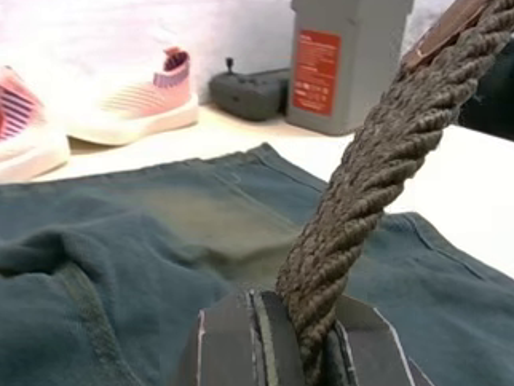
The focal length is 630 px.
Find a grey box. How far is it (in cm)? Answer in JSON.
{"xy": [351, 2], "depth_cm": 61.2}
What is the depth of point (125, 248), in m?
0.346
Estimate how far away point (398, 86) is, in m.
0.091
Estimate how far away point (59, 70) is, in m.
0.596
